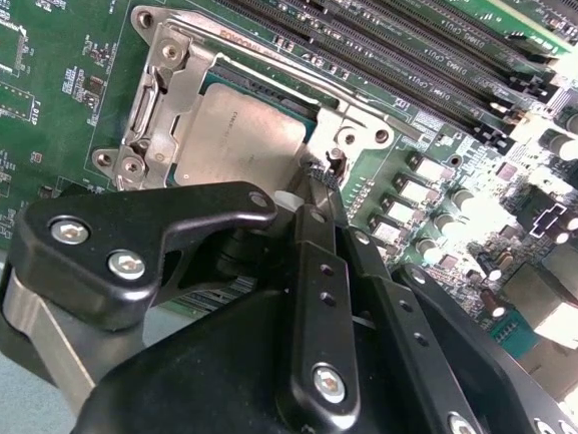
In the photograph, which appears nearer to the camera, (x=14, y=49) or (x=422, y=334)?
(x=422, y=334)

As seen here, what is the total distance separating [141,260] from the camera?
75 mm

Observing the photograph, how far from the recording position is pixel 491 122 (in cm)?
14.5

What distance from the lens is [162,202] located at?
0.093 m

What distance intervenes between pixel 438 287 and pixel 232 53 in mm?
103

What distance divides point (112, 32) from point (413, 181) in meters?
0.123

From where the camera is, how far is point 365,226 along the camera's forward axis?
0.563 ft

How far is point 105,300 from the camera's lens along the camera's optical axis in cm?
6.7

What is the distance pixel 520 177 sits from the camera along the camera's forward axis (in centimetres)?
16.2

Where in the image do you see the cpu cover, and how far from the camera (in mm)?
(165, 105), 140 mm

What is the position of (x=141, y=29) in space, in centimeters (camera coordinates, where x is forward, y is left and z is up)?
(13.3, 5.0, 6.4)

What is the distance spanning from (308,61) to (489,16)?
0.058m

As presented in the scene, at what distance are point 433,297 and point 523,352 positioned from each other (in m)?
0.112

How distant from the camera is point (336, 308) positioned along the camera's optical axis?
0.085m

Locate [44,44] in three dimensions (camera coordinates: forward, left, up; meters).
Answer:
(0.137, 0.086, 0.061)

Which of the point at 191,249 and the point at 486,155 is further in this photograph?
the point at 486,155

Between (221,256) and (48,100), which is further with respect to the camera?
(48,100)

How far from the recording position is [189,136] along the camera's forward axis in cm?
14.5
